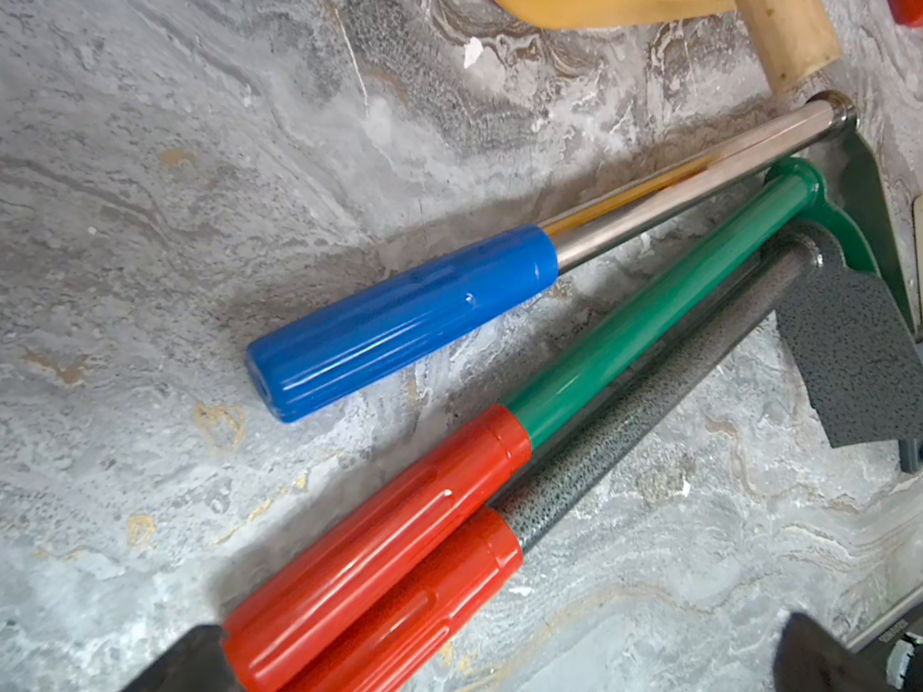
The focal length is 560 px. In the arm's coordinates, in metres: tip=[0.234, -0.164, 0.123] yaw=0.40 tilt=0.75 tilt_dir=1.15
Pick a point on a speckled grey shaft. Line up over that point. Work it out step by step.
Speckled grey shaft: pixel (560, 477)
Going straight down, the gripper lands at: (310, 491)
Error right in the picture ≈ 0.089 m
Error up in the picture ≈ -0.004 m
Picture right, in the arm's axes = (cos(yaw), sin(yaw)) = (cos(0.40), sin(0.40)) = (0.921, 0.389)
Picture up, in the arm's axes = (-sin(yaw), cos(yaw)) = (-0.389, 0.921)
Move = error right × picture right + error up × picture up = 0.089 × (0.921, 0.389) + (-0.004) × (-0.389, 0.921) = (0.084, 0.031) m
Target = tip + move = (0.234, -0.164) + (0.084, 0.031) = (0.318, -0.133) m
Length of the move = √(0.084² + 0.031²) = 0.090 m
Lined up to begin with (within 0.02 m)? 0.090 ≥ 0.02, so no
